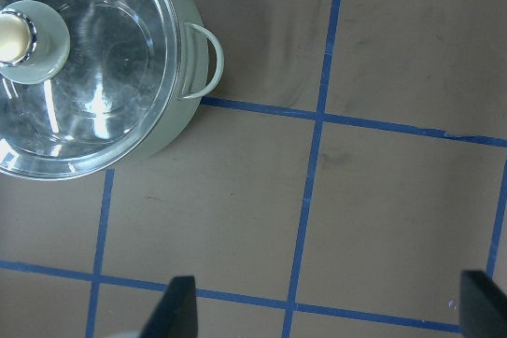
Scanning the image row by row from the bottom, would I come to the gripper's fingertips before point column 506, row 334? no
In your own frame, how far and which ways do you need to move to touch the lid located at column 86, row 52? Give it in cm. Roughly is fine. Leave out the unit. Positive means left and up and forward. [20, 10, 24]
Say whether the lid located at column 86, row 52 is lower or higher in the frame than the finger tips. higher
